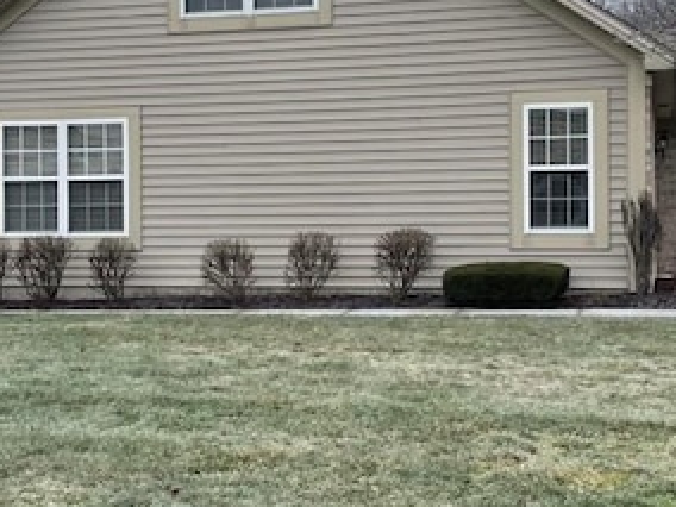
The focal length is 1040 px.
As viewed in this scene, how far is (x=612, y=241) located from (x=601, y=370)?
4888 millimetres

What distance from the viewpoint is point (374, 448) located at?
550cm

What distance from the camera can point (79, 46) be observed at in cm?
1377

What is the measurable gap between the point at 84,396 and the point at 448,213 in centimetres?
677

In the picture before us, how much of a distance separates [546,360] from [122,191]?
735cm

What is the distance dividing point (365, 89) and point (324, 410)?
284 inches

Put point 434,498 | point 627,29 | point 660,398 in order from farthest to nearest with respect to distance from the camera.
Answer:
1. point 627,29
2. point 660,398
3. point 434,498

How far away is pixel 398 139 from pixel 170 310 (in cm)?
352

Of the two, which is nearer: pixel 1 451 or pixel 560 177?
pixel 1 451

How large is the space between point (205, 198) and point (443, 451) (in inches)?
338

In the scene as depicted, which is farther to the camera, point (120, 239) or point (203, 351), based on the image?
point (120, 239)

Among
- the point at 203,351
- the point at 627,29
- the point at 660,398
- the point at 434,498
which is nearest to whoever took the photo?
the point at 434,498

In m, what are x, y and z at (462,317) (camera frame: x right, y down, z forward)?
(1.33, 0.67, 10.97)

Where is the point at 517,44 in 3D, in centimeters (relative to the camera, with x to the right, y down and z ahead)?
(218, -255, 1246)

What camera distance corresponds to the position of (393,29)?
12818mm

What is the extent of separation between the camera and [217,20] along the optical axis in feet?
43.8

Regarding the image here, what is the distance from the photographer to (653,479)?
16.1 feet

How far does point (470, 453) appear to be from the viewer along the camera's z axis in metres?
5.39

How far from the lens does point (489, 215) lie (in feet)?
41.7

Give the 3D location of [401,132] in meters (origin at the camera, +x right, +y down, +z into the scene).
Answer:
(0.79, -1.52, 12.89)

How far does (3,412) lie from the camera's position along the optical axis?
6532mm

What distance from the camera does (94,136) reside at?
1383 cm

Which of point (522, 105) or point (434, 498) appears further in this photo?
point (522, 105)
